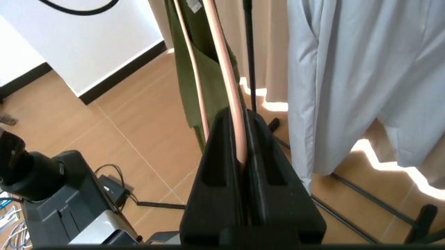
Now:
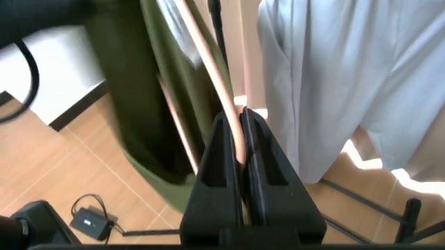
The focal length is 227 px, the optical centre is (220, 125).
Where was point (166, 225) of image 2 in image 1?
[178, 200]
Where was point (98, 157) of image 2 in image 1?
[121, 132]
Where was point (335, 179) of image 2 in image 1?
[346, 176]
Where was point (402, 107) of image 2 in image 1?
[427, 103]
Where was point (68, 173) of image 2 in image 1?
[92, 144]
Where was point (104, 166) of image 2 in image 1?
[126, 140]
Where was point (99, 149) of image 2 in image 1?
[122, 124]
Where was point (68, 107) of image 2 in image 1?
[97, 83]
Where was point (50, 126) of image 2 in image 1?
[80, 98]
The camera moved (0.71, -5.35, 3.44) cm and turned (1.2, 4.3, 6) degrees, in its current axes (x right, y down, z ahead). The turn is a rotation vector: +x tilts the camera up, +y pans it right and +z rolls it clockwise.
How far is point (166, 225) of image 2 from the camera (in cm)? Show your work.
Match in image 1: (178, 200)
Lens distortion: small
With the camera's turn undone = (178, 200) rotated by (-1.2, -4.3, -6) degrees = (168, 212)
Shift in y = 212 - 225 = -13 px
Pixels from centre = 212 - 125 = 87 px
Depth = (focal length * move down - pixels from centre * move ahead) / shift = (227 * (-5.35) - 87 * 3.44) / (-13) = (-1214.45 - 299.28) / (-13) = -1513.73 / (-13) = 116.4 cm
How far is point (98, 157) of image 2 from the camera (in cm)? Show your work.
Match in image 1: (121, 132)
Lens distortion: small
With the camera's turn undone = (121, 132) rotated by (-1.2, -4.3, -6) degrees = (101, 149)
Shift in y = 149 - 157 = -8 px, too small to triangulate
Estimated depth ≈ 150.0 cm
